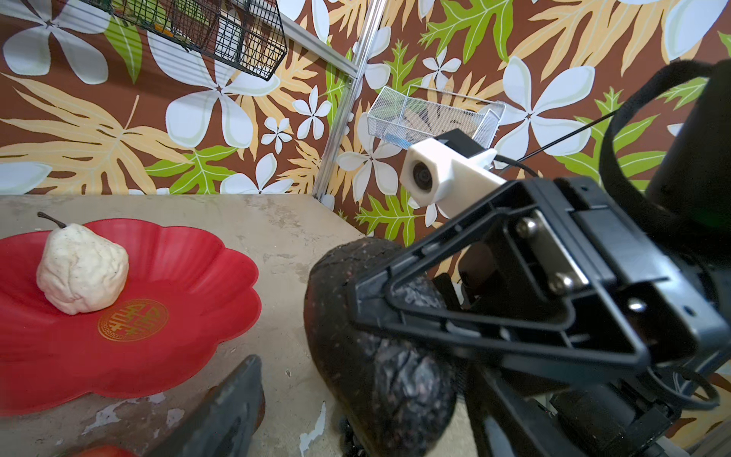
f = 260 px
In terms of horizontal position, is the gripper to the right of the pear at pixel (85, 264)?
yes
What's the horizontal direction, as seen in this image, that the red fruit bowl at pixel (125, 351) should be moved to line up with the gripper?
right
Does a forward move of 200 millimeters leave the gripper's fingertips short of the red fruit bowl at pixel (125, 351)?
no
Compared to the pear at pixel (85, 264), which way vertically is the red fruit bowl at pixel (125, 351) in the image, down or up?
down
